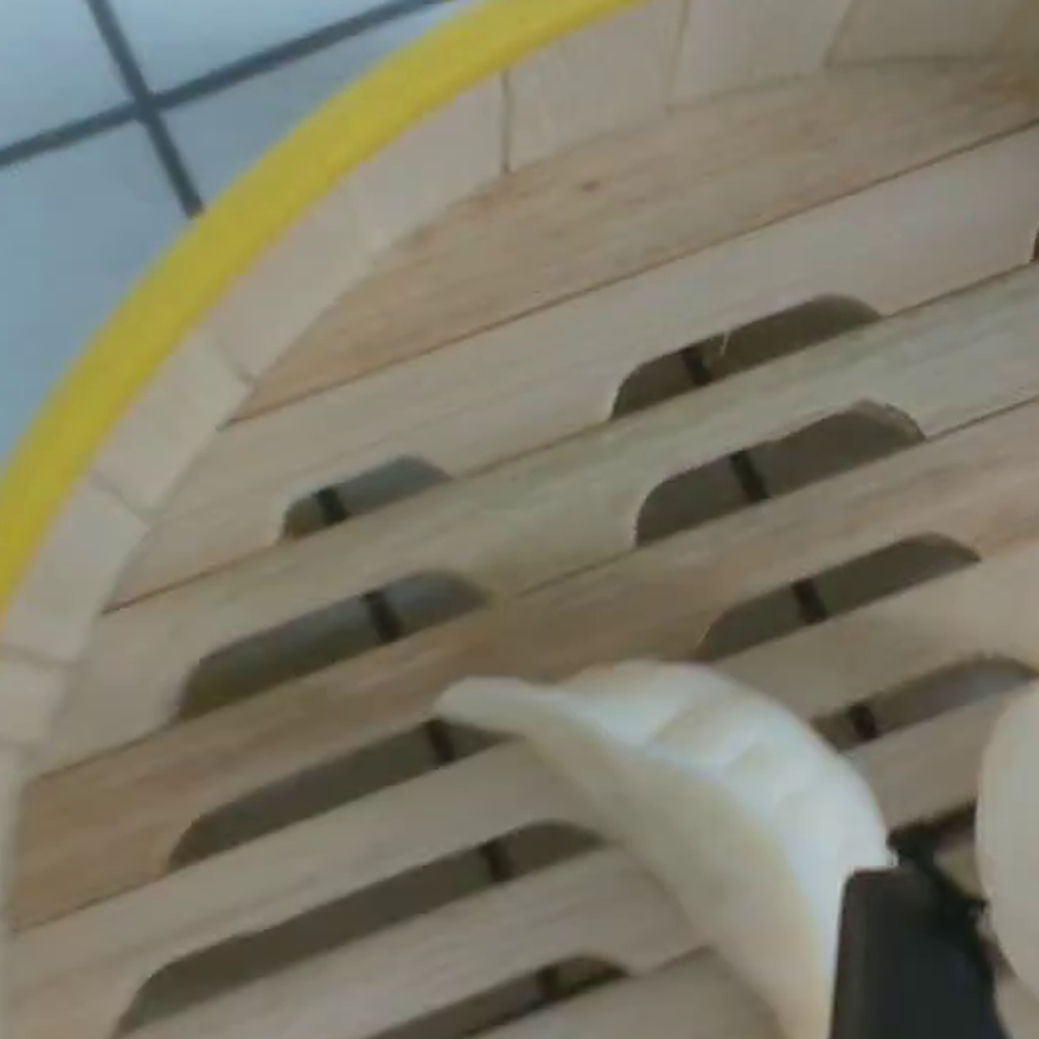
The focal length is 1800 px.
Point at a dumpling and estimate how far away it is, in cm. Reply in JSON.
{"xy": [714, 786], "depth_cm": 17.4}
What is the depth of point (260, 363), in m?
0.189
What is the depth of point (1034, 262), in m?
0.199
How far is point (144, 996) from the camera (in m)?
0.188
